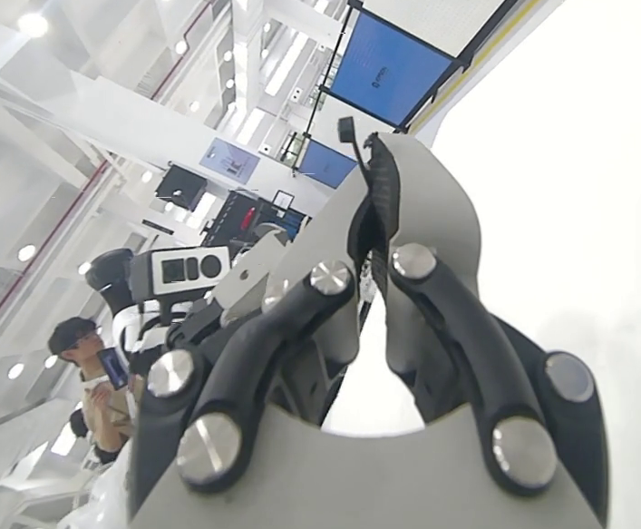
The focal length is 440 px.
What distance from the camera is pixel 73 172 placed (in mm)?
7328

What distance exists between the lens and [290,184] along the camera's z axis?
592.7 centimetres

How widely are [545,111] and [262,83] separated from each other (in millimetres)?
8066

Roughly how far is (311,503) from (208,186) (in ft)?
21.046

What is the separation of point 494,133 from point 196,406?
1.656 ft

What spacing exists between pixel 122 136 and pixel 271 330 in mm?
6445

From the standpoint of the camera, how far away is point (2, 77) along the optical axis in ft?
15.553

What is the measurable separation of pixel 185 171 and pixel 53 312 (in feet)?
13.081

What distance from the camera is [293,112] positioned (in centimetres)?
761.0

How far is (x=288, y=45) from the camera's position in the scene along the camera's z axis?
7.410 meters

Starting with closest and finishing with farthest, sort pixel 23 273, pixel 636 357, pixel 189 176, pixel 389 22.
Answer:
pixel 636 357, pixel 389 22, pixel 189 176, pixel 23 273

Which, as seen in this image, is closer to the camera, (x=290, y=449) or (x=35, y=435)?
(x=290, y=449)

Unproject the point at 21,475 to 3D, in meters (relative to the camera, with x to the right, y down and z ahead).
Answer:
(-4.586, 3.135, 8.125)

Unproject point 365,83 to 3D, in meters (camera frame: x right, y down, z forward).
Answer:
(0.472, -1.755, 3.627)

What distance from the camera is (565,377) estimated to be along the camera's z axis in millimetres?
72

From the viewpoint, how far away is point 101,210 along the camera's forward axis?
7.769 meters

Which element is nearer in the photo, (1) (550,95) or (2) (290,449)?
(2) (290,449)

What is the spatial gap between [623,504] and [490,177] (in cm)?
33.0

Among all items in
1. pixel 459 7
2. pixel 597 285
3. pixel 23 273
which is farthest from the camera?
pixel 23 273

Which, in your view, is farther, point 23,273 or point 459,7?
point 23,273

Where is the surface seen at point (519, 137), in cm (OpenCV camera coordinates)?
(22.6, -14.1, 40.7)

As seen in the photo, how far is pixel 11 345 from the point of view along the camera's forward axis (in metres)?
8.039

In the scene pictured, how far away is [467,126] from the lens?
0.590 metres
